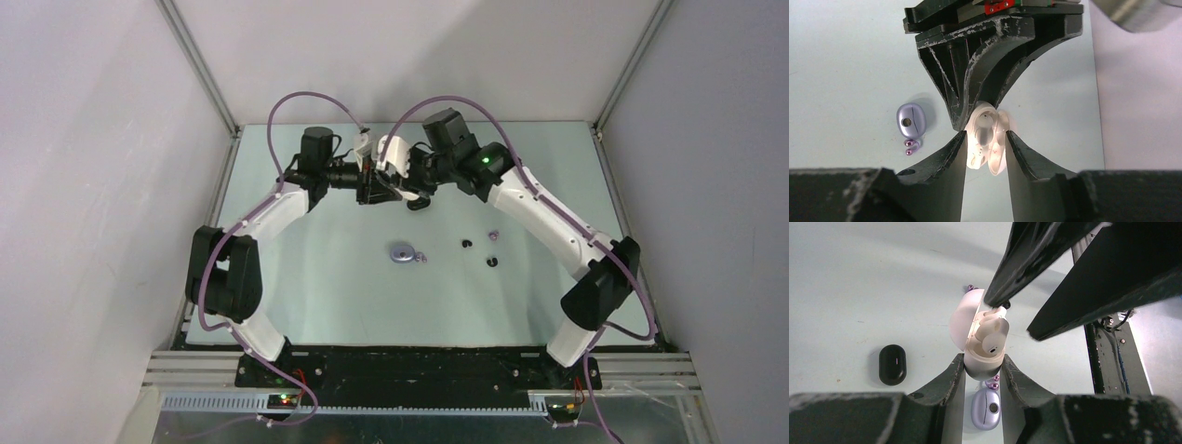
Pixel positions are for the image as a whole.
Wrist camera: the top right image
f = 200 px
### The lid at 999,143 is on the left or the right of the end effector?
right

